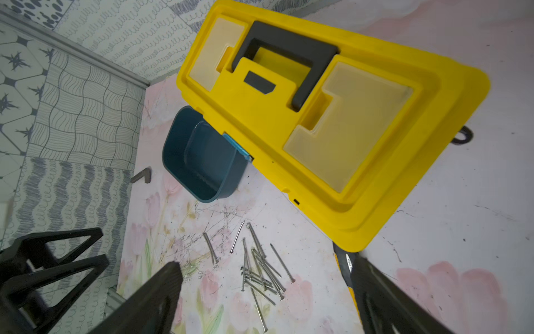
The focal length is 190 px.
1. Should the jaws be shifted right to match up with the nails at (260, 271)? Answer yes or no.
no
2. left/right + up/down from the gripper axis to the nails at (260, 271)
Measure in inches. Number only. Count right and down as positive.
[-0.4, 10.3]
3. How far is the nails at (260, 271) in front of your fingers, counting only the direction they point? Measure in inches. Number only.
7.2
